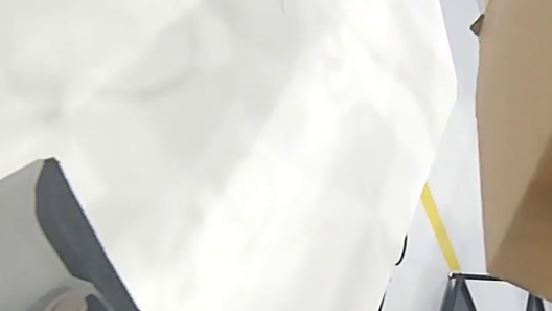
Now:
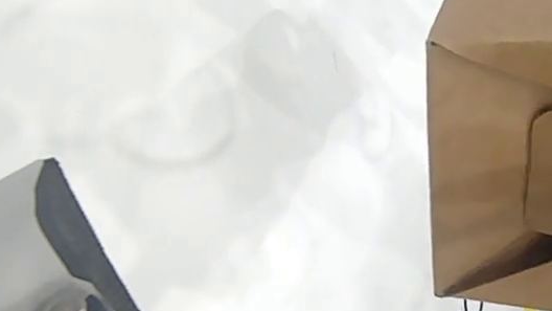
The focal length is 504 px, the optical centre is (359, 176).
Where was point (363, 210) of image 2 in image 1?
[306, 166]
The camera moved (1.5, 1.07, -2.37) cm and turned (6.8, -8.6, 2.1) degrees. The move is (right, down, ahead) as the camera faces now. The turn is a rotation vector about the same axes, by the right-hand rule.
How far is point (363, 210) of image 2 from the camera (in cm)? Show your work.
Match in image 1: (306, 166)
Lens distortion: small
With the camera's turn undone = (306, 166) rotated by (-6.8, 8.6, -2.1) degrees = (383, 227)
Parallax in x = 383 - 363 = 20 px
Pixels from centre = 383 - 359 = 24 px
Depth = (focal length × move right - pixels from centre × move ahead) / parallax = (504 × 1.5 - 24 × (-2.37)) / 20 = (756 - (-56.88)) / 20 = 812.88 / 20 = 40.6 cm
